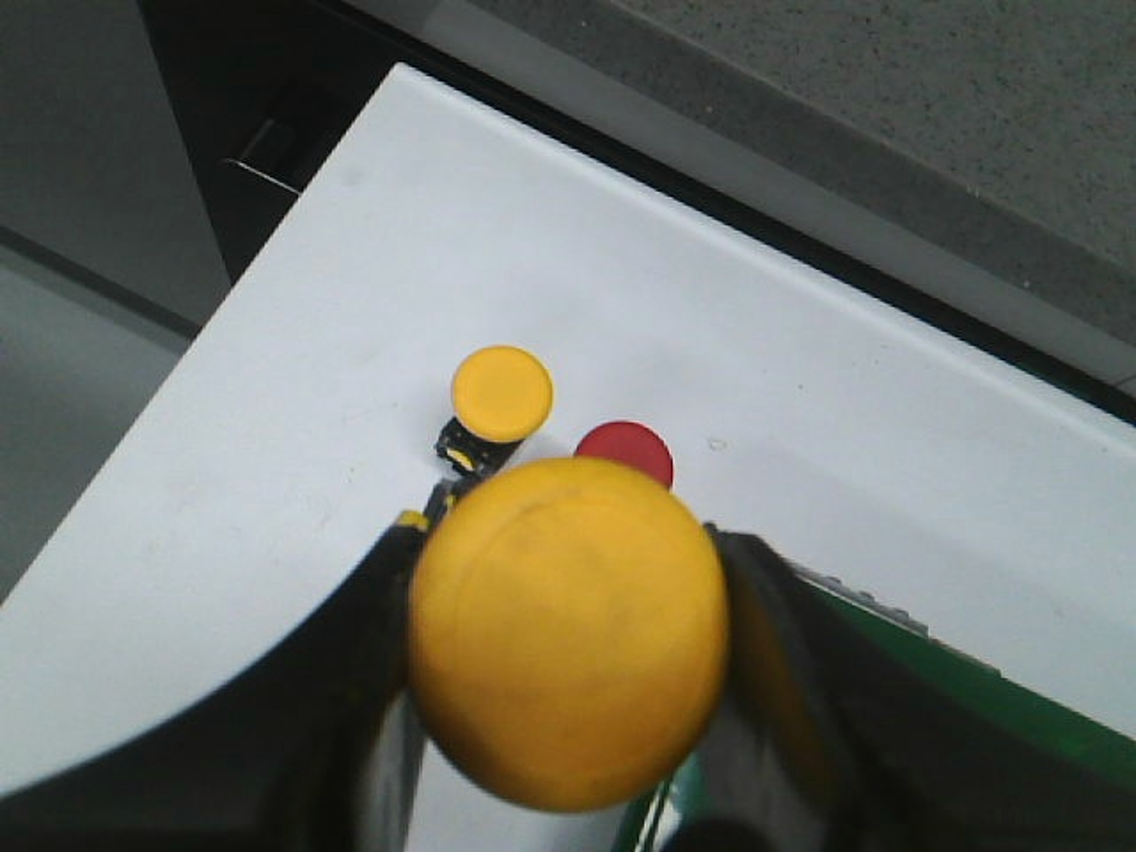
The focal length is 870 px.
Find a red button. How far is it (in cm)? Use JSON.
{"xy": [625, 442], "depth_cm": 32.4}
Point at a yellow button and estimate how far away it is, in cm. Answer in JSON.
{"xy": [503, 389], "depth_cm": 32.2}
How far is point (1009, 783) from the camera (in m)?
0.065
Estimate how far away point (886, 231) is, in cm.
42.4
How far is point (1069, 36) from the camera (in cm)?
42.3
